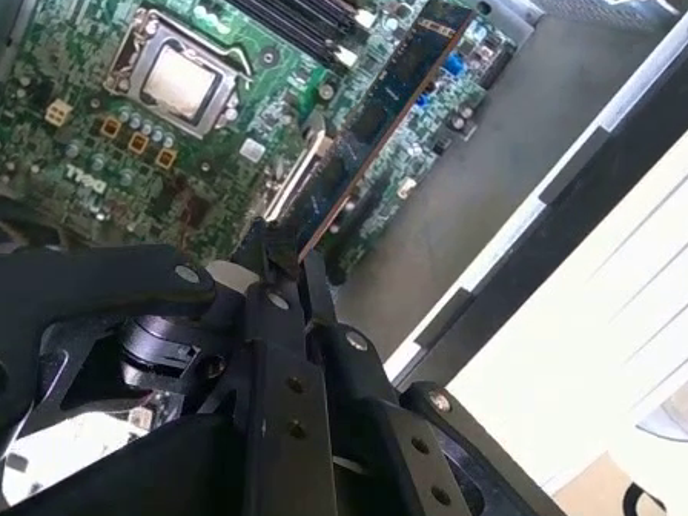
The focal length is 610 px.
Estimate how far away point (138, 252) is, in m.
0.110
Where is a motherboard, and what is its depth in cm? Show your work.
Location: (205, 68)
Edge pixels: (34, 9), (429, 164)
Apparent span = sqrt((429 - 34)^2 + (164 - 9)^2) = 424 px
Actual span: about 24.7 cm
Distance from the camera = focal length * actual span / apparent span = 610 * 24.7 / 424 = 35.5 cm
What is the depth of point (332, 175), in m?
0.157
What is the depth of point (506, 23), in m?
0.344
